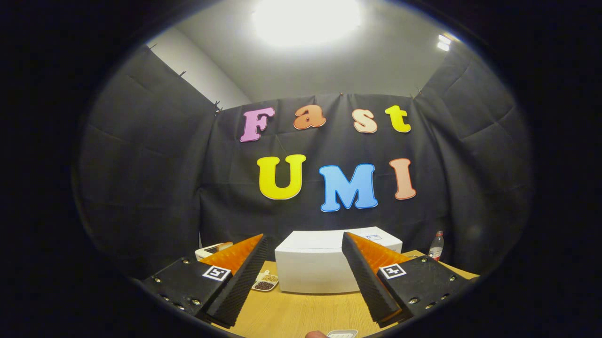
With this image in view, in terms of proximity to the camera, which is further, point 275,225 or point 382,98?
point 382,98

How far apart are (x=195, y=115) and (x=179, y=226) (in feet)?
2.968

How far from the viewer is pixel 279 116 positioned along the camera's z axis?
1.084 metres

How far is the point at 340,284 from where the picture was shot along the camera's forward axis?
0.358 metres

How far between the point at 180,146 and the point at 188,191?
34.8 centimetres

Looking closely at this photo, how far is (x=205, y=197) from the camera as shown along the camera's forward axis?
883 mm

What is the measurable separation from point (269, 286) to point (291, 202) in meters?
0.550

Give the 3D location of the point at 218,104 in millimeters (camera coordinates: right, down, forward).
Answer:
(-812, -756, 1138)

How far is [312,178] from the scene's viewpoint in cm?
90.9

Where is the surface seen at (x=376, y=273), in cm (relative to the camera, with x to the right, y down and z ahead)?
(4.5, 7.1, 6.9)

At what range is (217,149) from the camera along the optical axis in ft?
3.237

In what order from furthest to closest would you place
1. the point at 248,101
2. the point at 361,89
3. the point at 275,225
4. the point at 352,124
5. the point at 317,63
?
the point at 248,101 → the point at 361,89 → the point at 317,63 → the point at 352,124 → the point at 275,225

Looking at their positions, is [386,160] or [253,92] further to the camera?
[253,92]

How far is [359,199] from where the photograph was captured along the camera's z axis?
0.835m

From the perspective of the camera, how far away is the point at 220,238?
0.815m

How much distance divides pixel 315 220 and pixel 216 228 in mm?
650

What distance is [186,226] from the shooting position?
709 mm

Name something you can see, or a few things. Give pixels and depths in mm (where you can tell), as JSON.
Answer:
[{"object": "shut microwave", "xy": [312, 267], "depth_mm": 380}, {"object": "table", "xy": [301, 314]}]
